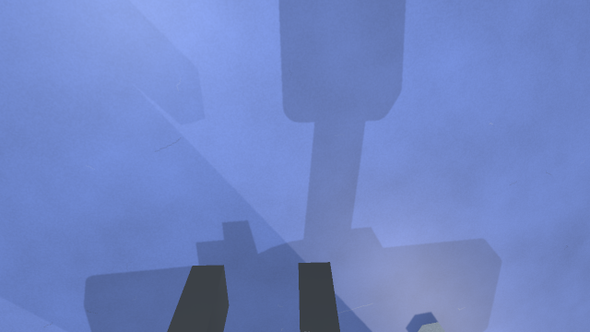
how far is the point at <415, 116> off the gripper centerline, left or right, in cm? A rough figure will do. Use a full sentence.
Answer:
Compared with the fingertips, the point at <415, 116> sits off to the side by 6 cm to the right.
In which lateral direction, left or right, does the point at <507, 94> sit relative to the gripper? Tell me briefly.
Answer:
The point at <507, 94> is positioned to the gripper's right.
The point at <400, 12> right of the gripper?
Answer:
Yes.
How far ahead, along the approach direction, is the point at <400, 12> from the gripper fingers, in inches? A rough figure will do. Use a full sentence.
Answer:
The gripper's remaining advance to be level with the point at <400, 12> is 2 in.
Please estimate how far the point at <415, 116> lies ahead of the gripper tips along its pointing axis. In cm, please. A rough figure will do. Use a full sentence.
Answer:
Measured along the approach axis, the fingertips are short of the point at <415, 116> by 6 cm.
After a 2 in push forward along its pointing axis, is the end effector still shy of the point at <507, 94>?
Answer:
Yes.
